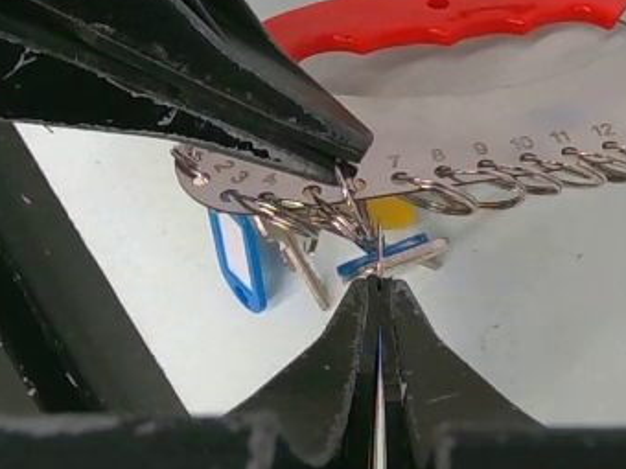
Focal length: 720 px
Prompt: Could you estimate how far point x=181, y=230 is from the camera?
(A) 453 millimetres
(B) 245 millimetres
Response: B

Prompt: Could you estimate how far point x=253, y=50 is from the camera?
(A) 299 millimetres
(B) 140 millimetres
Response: B

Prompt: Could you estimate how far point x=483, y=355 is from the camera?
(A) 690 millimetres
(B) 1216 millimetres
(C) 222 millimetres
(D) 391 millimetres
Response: C

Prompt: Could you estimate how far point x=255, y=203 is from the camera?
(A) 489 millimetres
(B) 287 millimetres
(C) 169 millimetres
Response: C

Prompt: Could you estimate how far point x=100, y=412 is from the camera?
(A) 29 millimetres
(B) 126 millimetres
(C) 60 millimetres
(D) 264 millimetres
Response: D

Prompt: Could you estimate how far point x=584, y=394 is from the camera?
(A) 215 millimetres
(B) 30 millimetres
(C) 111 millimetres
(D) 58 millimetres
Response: A

